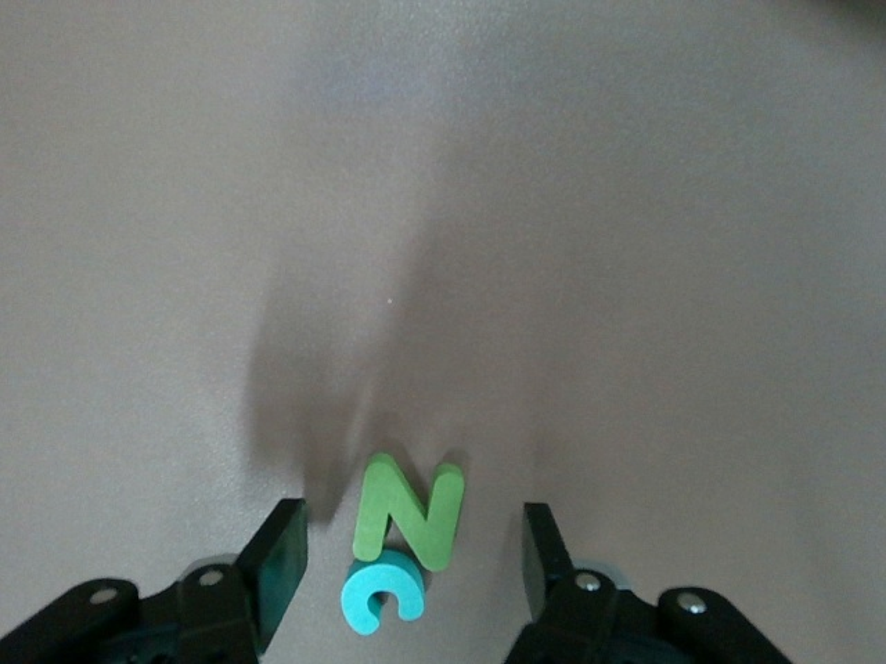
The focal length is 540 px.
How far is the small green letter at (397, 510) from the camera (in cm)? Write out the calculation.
True size ≈ 2.9 cm
Opposite edges: (360, 505), (457, 520)
Size in the image = √((457 - 360)² + (520 - 505)²) = 98 px
Distance from the camera = focal length · true size / size in the image = 540 · 2.9 / 98 = 16.0 cm
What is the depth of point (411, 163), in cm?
14.8
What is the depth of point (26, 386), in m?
0.155
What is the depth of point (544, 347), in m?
0.158
